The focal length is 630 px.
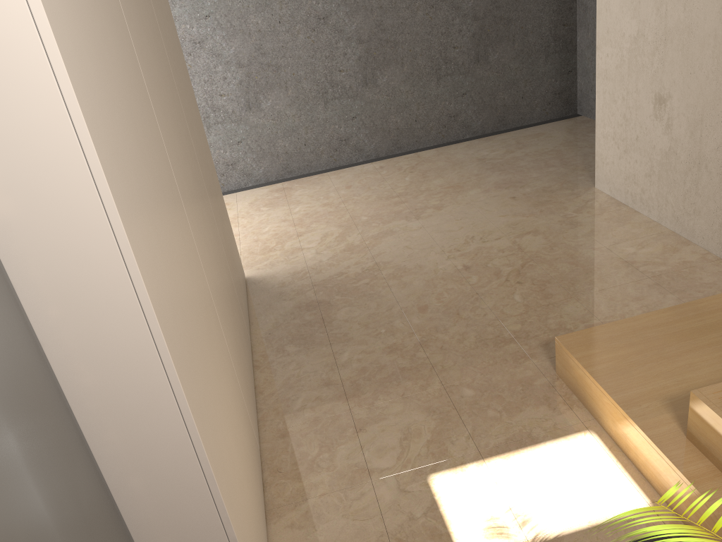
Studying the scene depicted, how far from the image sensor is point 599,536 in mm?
1864

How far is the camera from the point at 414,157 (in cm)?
543

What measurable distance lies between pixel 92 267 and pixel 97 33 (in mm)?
522

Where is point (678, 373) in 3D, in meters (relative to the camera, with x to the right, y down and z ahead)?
(1.11, 0.36, 2.18)

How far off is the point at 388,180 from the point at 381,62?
3.44 feet

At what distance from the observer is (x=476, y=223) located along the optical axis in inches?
157

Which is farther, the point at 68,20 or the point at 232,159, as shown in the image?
the point at 232,159

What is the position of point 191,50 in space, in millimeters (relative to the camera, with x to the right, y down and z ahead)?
(-1331, -1729, 4908)

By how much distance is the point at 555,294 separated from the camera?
3.09 metres

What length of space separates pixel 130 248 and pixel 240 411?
3.63 ft

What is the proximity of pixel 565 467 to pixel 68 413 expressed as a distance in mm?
1593

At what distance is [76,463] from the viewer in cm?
118

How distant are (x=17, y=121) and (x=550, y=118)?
5.38 m

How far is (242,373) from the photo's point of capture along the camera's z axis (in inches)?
96.4

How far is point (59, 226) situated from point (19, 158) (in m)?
0.13

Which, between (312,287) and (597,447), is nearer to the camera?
(597,447)

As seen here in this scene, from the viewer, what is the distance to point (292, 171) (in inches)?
216

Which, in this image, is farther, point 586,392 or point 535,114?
point 535,114

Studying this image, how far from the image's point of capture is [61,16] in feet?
3.52

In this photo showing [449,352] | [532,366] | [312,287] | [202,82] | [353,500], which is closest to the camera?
[353,500]

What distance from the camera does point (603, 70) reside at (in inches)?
149

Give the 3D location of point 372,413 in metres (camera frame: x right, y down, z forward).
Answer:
(0.05, 0.58, 2.52)

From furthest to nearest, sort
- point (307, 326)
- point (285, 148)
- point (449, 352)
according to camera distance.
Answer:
1. point (285, 148)
2. point (307, 326)
3. point (449, 352)
